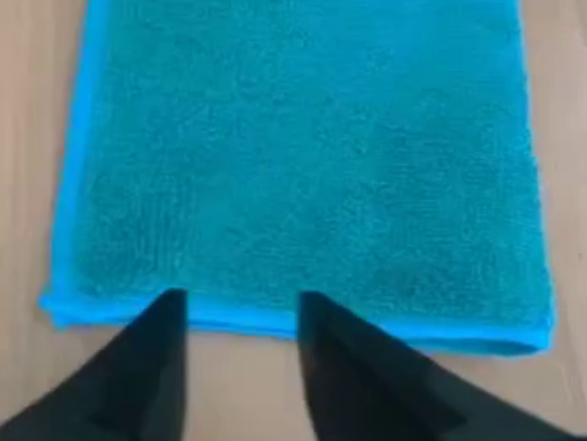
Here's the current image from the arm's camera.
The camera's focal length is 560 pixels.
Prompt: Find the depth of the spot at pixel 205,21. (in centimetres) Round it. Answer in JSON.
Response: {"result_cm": 17}

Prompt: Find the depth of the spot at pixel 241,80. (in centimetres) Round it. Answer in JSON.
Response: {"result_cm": 17}

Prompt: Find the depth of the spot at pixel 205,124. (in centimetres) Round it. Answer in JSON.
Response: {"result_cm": 16}

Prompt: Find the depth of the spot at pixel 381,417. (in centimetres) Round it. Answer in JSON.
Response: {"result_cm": 7}

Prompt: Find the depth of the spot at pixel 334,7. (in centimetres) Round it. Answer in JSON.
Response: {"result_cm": 19}

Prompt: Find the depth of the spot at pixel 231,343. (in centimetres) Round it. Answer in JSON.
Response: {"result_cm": 15}

